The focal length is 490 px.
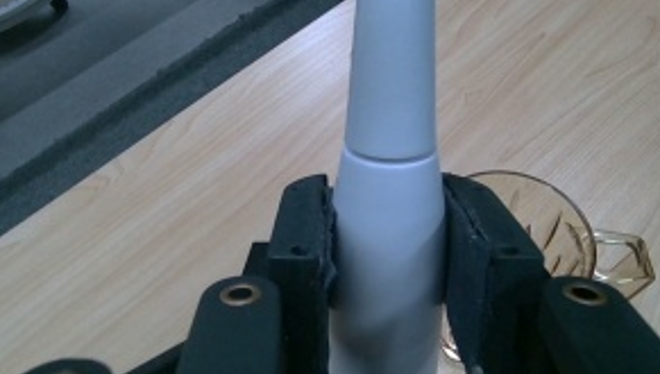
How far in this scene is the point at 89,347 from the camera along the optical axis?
0.33 m

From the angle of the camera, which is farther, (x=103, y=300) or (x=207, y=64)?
(x=207, y=64)

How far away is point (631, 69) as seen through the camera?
39.9cm

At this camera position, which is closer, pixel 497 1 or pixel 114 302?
pixel 114 302

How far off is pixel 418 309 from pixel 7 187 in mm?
1419

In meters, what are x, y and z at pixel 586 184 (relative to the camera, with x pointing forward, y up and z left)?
(0.345, 0.002, -0.181)

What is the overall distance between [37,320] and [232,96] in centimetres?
23.6

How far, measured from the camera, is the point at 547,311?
69mm

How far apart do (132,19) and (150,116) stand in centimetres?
46.0

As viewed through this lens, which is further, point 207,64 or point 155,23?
point 155,23

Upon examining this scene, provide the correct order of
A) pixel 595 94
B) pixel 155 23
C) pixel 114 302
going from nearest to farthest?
pixel 114 302 < pixel 595 94 < pixel 155 23

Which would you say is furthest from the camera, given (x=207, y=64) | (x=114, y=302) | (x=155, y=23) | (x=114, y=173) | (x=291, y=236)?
(x=155, y=23)

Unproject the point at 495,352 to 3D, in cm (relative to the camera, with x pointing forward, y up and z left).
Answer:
(7.8, -2.7, -2.6)

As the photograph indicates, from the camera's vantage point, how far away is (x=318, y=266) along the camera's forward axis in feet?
0.25

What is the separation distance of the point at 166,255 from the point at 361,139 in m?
0.31

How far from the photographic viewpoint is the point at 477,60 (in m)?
0.43

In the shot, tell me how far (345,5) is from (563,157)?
0.871 ft

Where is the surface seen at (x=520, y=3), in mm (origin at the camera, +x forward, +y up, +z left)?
(464, 174, -181)

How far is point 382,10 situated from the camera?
0.259ft

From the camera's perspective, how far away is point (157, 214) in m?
0.39

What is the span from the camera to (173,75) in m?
1.40

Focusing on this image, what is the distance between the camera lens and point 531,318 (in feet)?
0.25

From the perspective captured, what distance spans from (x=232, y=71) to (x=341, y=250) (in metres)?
1.36
